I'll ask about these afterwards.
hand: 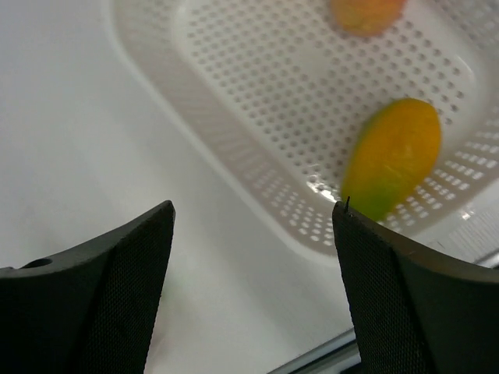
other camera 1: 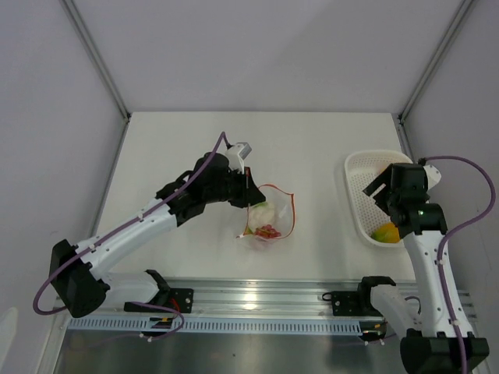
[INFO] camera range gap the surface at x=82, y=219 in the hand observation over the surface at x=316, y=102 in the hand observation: 125 millimeters
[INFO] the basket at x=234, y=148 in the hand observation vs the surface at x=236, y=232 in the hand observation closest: the basket at x=234, y=148 in the hand observation
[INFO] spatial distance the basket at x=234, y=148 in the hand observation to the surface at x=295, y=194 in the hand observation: 78 millimeters
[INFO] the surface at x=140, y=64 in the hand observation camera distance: 287 millimeters
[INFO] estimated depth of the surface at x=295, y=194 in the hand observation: 311 millimeters
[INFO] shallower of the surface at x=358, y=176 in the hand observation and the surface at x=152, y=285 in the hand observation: the surface at x=152, y=285 in the hand observation
